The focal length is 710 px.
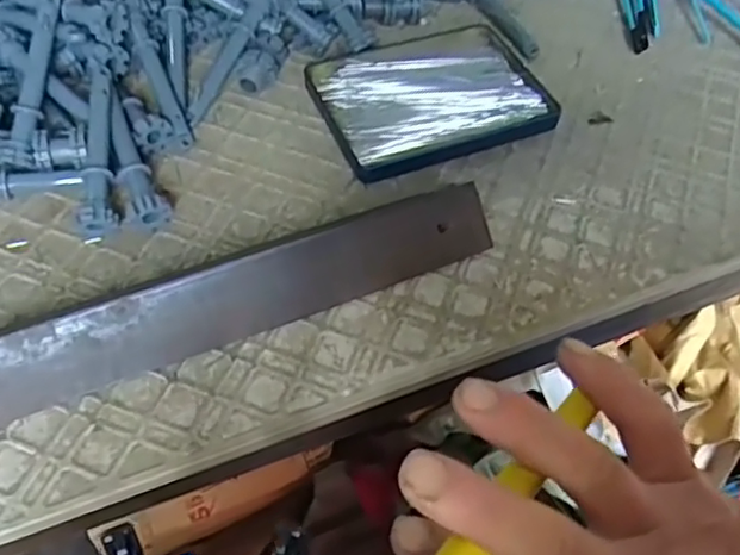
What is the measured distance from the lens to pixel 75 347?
30.1 cm

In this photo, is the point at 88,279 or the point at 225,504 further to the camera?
the point at 225,504

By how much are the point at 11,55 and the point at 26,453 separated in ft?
0.724

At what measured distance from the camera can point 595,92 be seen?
44.2 centimetres

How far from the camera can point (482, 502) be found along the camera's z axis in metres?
0.201

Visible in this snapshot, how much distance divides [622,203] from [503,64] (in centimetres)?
11.8

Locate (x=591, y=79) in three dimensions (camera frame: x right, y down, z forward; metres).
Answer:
(0.139, -0.125, 0.448)

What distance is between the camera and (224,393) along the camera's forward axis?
31.2 centimetres

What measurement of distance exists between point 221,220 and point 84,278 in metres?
0.072

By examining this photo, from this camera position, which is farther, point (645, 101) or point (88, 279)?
point (645, 101)

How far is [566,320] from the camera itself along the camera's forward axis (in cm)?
34.4

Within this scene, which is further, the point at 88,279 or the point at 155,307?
the point at 88,279

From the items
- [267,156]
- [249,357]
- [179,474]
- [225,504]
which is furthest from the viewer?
[225,504]

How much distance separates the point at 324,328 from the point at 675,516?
17.0 cm

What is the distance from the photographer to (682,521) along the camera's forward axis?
0.221 metres

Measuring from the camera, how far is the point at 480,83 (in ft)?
1.425

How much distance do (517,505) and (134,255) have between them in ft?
0.759

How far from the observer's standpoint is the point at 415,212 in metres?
0.351

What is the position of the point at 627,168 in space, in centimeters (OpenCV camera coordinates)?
(14.7, -6.2, 40.6)

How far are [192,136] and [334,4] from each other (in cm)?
12.6

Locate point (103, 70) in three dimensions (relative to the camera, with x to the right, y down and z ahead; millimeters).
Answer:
(-144, -111, 383)

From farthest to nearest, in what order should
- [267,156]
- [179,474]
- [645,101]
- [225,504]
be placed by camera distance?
[225,504] → [645,101] → [267,156] → [179,474]

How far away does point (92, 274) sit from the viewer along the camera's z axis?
345 millimetres
